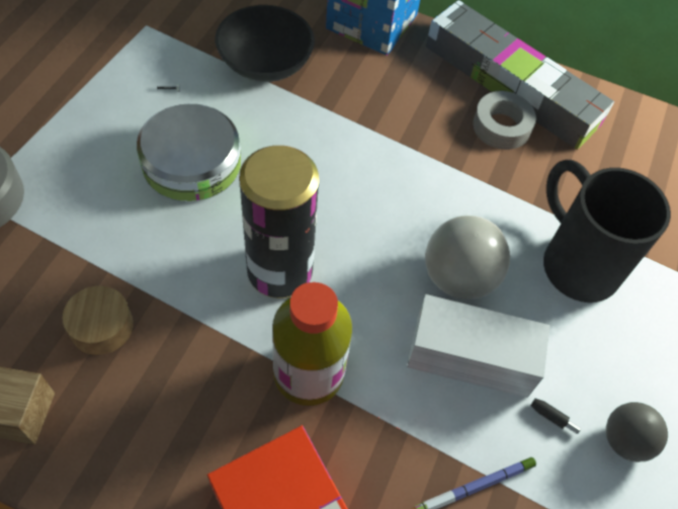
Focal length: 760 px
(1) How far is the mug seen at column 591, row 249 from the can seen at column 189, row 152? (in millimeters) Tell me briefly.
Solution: They're about 330 mm apart.
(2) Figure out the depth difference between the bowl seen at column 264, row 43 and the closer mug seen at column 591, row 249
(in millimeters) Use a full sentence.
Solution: The bowl seen at column 264, row 43 is farther by 179 mm.
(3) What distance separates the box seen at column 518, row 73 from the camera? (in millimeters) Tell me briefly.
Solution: Close to 700 mm.
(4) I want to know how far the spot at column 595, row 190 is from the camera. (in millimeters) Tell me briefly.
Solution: Estimated at 593 mm.
